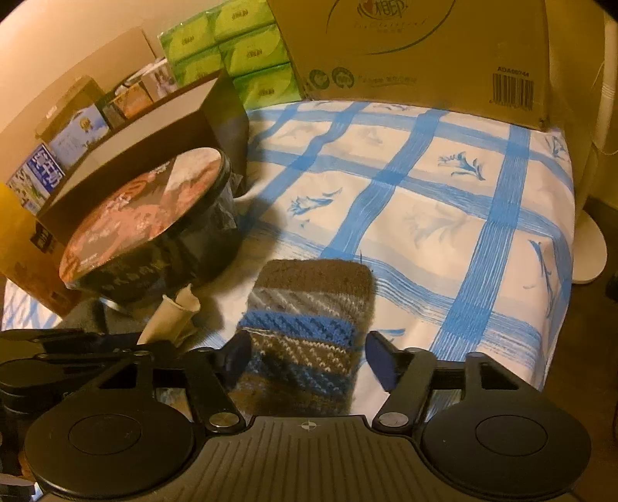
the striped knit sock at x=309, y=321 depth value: 173 mm
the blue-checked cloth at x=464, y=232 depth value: 209 mm
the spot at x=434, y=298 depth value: 186 mm
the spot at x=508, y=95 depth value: 246 mm
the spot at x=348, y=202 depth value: 266 mm
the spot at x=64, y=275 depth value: 204 mm
